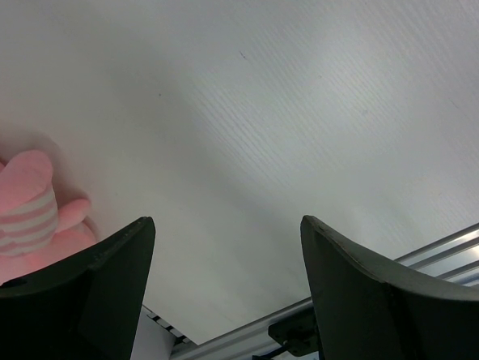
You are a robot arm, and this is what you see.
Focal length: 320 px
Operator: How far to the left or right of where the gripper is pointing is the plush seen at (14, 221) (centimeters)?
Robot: For the fingers to line up with the plush seen at (14, 221), the hand should shift 20 centimeters left.
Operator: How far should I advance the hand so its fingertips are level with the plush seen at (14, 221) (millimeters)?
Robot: Along the gripper's pointing direction, the plush seen at (14, 221) lies ahead of the fingertips by 79 millimeters.
